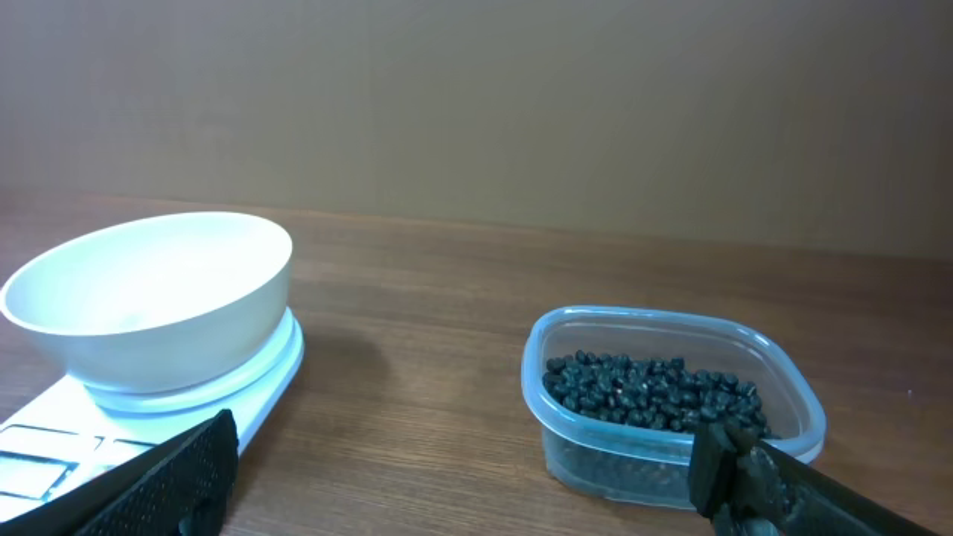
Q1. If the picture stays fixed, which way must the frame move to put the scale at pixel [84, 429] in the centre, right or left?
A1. left

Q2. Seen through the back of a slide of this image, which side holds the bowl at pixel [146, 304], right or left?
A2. right

